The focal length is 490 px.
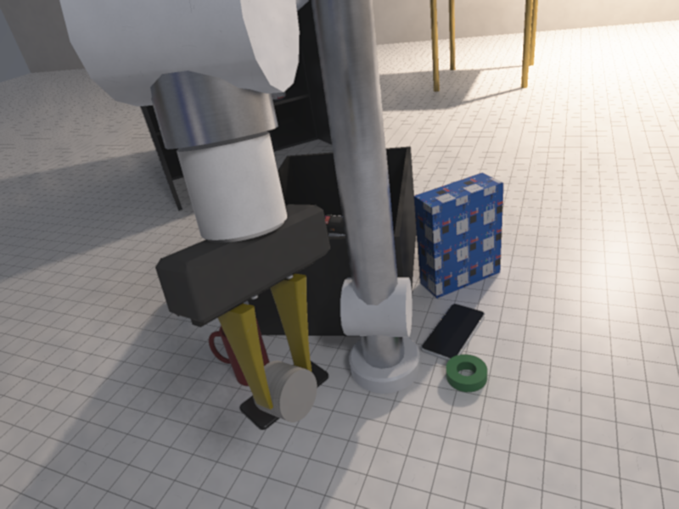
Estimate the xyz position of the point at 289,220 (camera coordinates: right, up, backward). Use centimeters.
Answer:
(-3.5, 2.4, -34.0)

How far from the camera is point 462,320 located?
0.919m

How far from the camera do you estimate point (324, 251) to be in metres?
0.367

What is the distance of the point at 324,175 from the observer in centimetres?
119.3

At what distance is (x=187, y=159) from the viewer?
292 millimetres

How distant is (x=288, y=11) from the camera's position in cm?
30.0

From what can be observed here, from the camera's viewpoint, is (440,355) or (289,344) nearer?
(289,344)

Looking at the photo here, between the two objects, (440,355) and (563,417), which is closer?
(563,417)

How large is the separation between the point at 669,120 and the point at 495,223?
105.4 centimetres

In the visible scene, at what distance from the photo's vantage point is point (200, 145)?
28.6 cm

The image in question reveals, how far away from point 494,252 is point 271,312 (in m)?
0.468

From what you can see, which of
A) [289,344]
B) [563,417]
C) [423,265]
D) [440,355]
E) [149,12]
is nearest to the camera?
[149,12]

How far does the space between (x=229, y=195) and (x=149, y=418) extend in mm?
682

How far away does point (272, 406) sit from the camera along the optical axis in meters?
0.353

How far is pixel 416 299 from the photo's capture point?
3.298 ft

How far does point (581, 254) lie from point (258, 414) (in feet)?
2.459

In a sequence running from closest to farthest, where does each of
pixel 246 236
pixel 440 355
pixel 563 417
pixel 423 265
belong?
pixel 246 236 < pixel 563 417 < pixel 440 355 < pixel 423 265

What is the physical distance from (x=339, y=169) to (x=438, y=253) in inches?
14.34

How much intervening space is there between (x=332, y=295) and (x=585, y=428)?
17.65 inches

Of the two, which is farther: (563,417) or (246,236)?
(563,417)

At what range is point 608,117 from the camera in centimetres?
168.1

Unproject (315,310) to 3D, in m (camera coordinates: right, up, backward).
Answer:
(-0.045, -0.104, -0.917)

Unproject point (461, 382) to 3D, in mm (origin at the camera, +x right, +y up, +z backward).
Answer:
(195, -205, -782)
